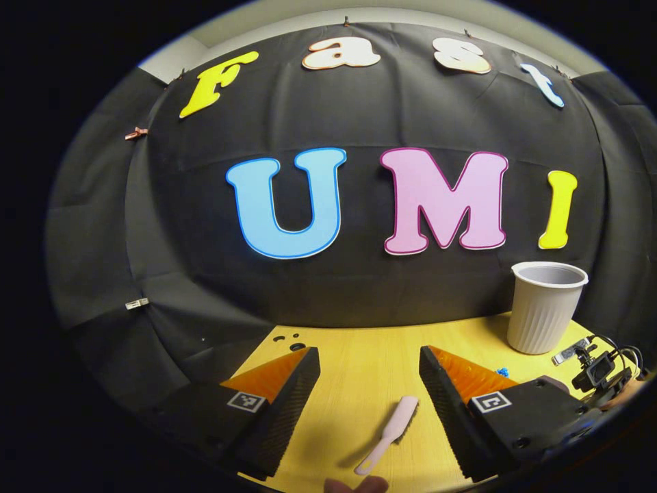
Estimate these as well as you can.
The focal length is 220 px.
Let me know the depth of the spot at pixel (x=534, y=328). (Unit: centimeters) 31.9 cm.
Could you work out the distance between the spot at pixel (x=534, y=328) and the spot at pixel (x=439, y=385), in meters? 0.521 m.
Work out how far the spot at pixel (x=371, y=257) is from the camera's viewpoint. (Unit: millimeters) 513 mm.
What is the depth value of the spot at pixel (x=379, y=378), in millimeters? 420 mm.
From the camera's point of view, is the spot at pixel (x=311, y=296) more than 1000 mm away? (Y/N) N.
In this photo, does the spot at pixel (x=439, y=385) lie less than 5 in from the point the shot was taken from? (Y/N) Y.
